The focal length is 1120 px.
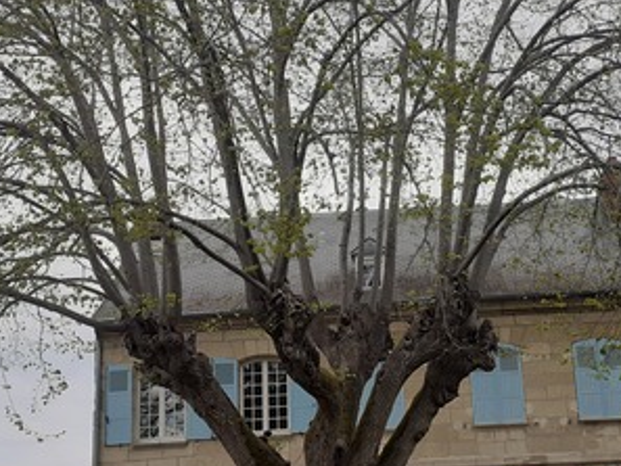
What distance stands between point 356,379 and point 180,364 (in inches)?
86.3

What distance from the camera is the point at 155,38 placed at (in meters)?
12.2

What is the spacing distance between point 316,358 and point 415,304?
2041 millimetres

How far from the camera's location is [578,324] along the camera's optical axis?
2140 centimetres

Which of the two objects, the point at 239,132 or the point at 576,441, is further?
the point at 576,441

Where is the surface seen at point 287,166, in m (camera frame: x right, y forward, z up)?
(-0.26, 12.97, 0.77)

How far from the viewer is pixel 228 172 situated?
12.9m

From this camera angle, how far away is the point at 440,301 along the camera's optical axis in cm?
1307

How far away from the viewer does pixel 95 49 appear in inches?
491

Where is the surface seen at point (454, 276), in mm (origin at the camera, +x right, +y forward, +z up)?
(1719, 13298, -524)

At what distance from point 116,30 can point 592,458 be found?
1305cm

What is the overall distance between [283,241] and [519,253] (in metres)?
12.3

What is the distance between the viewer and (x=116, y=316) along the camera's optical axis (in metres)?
21.9

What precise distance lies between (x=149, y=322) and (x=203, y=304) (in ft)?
31.2

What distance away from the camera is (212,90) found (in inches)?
471

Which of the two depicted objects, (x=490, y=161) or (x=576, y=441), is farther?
(x=576, y=441)

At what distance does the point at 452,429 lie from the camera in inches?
835

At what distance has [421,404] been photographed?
45.6 ft

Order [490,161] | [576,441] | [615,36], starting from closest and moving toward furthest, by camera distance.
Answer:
[490,161] < [615,36] < [576,441]

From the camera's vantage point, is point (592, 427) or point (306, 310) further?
point (592, 427)

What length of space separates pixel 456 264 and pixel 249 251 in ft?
8.53

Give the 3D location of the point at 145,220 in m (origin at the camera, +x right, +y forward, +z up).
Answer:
(-1.59, 10.95, 0.12)

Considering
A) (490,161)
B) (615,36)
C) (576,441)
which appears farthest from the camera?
(576,441)
